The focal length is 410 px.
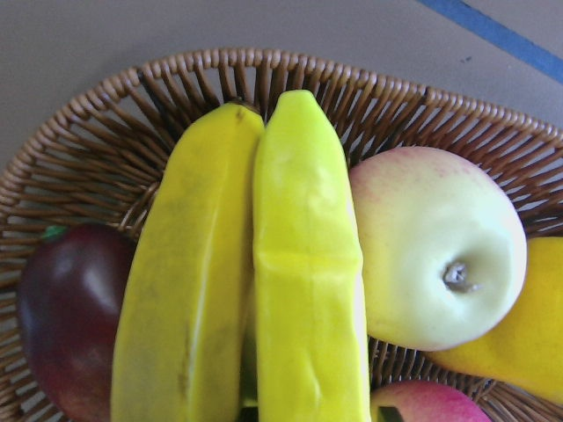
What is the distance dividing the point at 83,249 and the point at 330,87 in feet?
0.374

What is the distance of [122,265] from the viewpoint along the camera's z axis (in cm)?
15.9

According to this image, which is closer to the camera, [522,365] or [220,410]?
[220,410]

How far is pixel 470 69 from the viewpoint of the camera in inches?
7.95

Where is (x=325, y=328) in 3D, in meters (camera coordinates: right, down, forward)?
(0.011, 0.031, 0.105)

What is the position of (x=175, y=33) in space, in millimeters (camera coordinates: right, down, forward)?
(-49, -80, 186)

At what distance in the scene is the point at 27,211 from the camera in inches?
6.38

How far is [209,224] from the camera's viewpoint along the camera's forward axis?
0.403ft

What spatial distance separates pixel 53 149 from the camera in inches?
6.05

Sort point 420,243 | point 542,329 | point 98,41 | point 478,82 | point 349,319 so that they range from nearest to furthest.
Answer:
point 349,319
point 420,243
point 542,329
point 98,41
point 478,82

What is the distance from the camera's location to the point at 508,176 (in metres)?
0.192

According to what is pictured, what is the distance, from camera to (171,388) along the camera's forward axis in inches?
4.46

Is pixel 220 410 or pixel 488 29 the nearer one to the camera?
pixel 220 410

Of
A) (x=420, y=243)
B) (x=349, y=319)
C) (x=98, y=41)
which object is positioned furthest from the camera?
(x=98, y=41)

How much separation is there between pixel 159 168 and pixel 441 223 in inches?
4.88

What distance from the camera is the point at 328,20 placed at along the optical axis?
19.1 centimetres

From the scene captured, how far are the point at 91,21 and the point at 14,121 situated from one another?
0.191ft

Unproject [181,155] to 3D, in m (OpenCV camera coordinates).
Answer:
(-0.034, -0.019, 0.138)

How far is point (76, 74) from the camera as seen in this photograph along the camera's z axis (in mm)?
185

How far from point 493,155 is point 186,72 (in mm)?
137

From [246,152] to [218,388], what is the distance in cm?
7.0

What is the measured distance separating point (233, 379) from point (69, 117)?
108 mm

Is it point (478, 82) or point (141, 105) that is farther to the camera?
point (478, 82)
